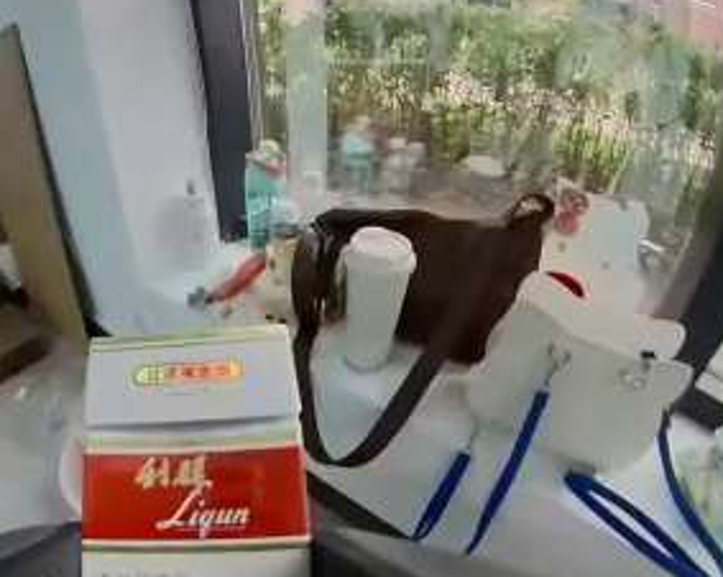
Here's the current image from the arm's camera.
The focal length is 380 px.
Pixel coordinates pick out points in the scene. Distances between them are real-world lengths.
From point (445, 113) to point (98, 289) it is 0.941 m.
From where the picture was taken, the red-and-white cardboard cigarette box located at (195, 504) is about 0.075 m away.
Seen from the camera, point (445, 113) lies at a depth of 0.769 m.
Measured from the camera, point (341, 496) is 0.695 m away.
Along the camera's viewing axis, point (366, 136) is 0.893 m out.
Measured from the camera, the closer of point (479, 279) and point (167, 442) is point (167, 442).
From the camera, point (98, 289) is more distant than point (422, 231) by 0.271 m.
